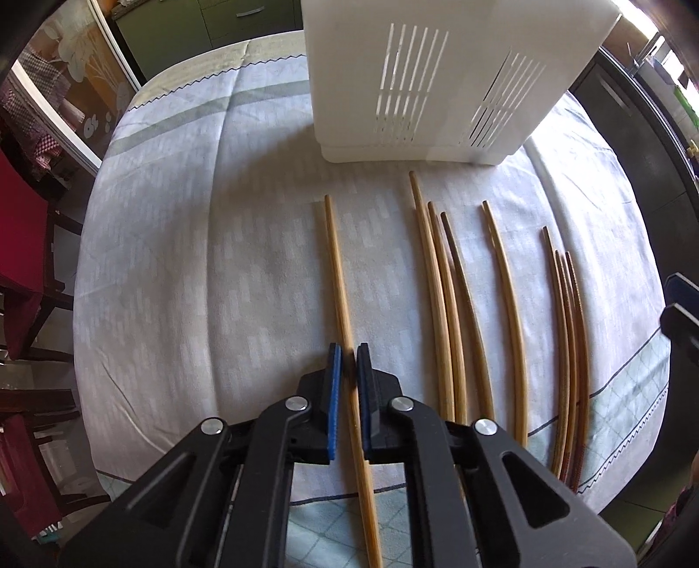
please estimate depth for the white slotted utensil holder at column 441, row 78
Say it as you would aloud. Nine centimetres.
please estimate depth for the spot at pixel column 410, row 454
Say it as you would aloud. Six centimetres.
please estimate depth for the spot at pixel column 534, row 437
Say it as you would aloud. Twelve centimetres.
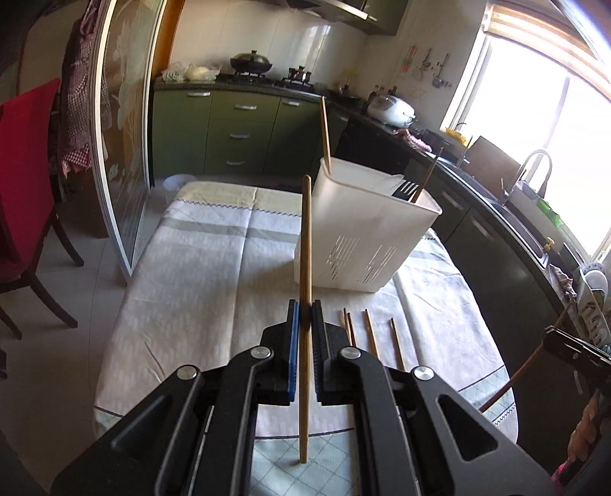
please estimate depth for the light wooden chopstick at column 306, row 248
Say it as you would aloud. Fourteen centimetres.
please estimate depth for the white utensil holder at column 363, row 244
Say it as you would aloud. Twenty-six centimetres.
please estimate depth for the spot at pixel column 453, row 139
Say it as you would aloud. One hundred twenty-three centimetres.
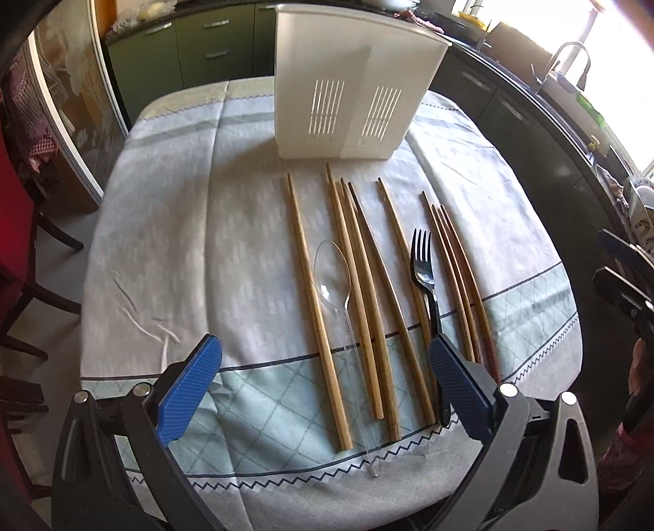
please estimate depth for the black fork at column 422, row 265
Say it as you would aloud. Twenty-one centimetres.
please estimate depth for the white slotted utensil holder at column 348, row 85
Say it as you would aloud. Seventeen centimetres.
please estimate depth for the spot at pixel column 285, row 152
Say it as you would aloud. Twenty-three centimetres.
